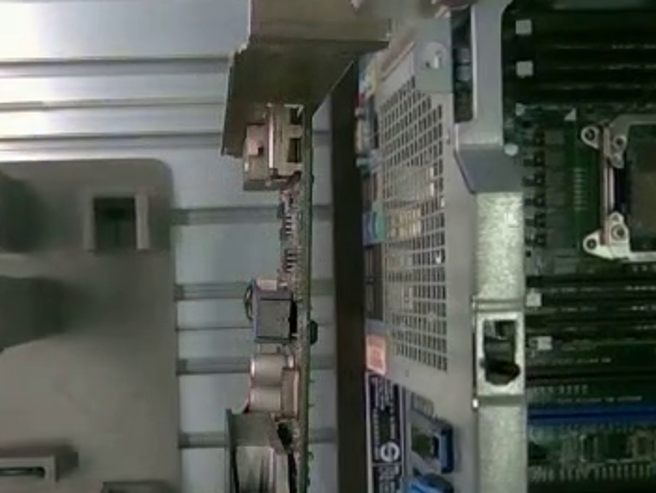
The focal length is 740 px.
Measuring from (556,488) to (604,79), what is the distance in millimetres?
212

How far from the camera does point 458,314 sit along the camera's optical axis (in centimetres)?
24.6

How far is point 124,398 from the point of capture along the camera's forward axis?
371 mm

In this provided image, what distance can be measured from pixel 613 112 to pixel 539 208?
6.2 cm

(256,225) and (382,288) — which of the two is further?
(256,225)

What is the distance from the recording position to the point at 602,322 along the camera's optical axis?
0.398m

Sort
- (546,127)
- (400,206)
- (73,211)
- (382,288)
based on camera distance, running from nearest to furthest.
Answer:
(400,206)
(382,288)
(73,211)
(546,127)

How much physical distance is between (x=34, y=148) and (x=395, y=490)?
26.0 centimetres

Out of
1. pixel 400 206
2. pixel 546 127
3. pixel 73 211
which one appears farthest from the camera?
pixel 546 127

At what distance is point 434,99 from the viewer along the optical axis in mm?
270

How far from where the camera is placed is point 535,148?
1.305 ft

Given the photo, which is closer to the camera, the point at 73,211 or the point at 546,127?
the point at 73,211

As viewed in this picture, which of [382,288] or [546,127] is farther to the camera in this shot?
[546,127]

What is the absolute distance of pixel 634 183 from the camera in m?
0.404

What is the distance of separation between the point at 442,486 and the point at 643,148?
235 millimetres

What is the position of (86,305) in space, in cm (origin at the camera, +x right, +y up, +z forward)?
(-12.5, -3.0, 37.0)

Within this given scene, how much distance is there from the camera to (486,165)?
9.65 inches

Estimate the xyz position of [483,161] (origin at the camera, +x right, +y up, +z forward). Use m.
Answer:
(0.049, 0.027, 0.247)

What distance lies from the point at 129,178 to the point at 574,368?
9.87 inches

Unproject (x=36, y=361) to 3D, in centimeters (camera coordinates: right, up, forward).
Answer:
(-15.1, -5.9, 36.3)

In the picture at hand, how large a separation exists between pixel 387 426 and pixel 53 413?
0.571 feet

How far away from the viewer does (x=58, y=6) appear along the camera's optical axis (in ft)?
1.255

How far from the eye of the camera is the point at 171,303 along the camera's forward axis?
0.379m
